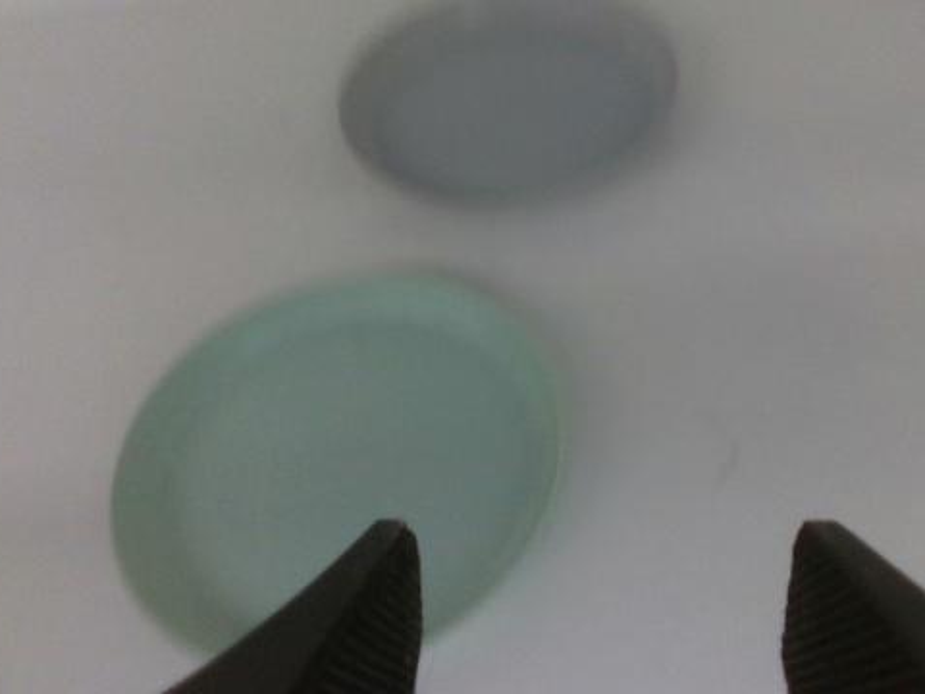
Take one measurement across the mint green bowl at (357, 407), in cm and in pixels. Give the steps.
Real size: about 19.1 cm
Edges: (116, 478), (558, 443)
Size in pixels = sqrt((558 - 116)^2 + (478 - 443)^2) = 443 px
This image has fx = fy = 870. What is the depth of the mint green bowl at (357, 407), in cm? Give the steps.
Depth = focal length * real size / size in pixels = 870 * 19.1 / 443 = 37.5 cm
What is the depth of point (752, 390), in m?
0.371
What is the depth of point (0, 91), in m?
0.543
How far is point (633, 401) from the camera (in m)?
0.374
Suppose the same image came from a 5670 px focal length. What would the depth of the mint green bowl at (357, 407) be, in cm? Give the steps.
Depth = focal length * real size / size in pixels = 5670 * 19.1 / 443 = 244.5 cm
